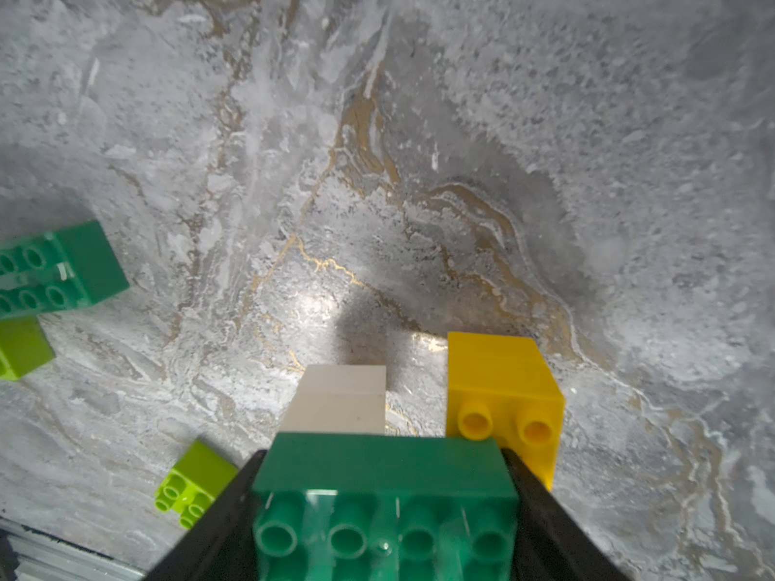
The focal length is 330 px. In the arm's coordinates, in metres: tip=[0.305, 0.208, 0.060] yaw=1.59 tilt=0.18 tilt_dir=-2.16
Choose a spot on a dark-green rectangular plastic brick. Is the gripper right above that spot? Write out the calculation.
Dark-green rectangular plastic brick: pixel (53, 271)
Going straight down, the gripper lands at: (406, 363)
Error right in the picture ≈ -0.148 m
Error up in the picture ≈ 0.038 m
Picture right, in the arm's axes = (cos(yaw), sin(yaw)) = (cos(1.59), sin(1.59)) = (-0.019, 1.000)
Picture up, in the arm's axes = (-sin(yaw), cos(yaw)) = (-1.000, -0.019)
Move = error right × picture right + error up × picture up = -0.148 × (-0.019, 1.000) + 0.038 × (-1.000, -0.019) = (-0.035, -0.149) m
Target = tip + move = (0.305, 0.208) + (-0.035, -0.149) = (0.270, 0.059) m
Length of the move = √((-0.035)² + (-0.149)²) = 0.153 m
Lined up (within 0.02 m)? 0.153 ≥ 0.02, so no
